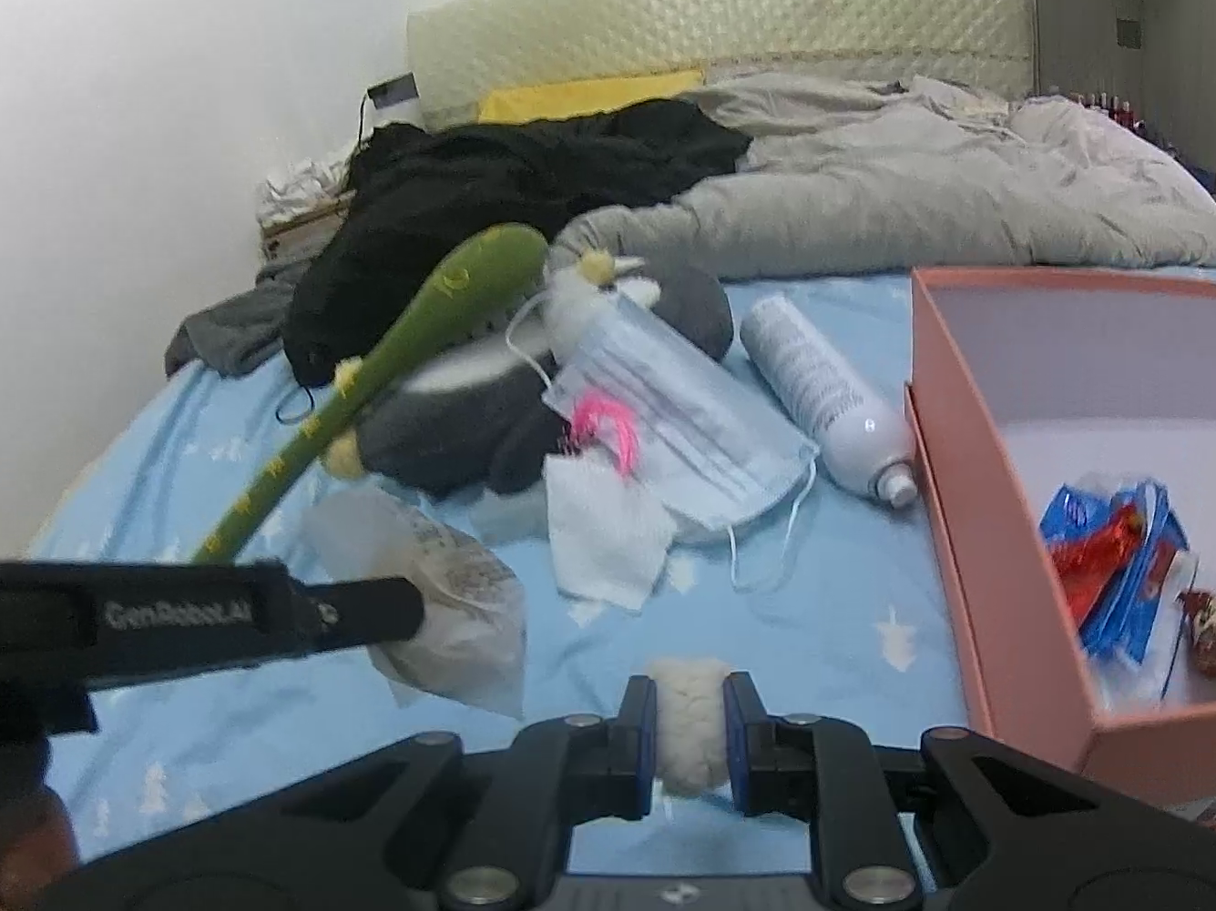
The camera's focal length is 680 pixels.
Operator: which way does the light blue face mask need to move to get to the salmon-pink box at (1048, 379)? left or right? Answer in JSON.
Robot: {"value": "right"}
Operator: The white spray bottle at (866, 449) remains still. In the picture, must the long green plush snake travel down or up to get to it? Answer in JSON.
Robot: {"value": "down"}
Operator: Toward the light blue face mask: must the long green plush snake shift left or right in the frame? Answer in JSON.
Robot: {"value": "right"}
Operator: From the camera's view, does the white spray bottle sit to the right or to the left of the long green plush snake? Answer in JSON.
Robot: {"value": "right"}
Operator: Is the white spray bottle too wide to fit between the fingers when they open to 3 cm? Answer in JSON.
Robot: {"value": true}
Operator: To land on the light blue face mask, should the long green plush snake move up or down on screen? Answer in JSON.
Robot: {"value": "down"}
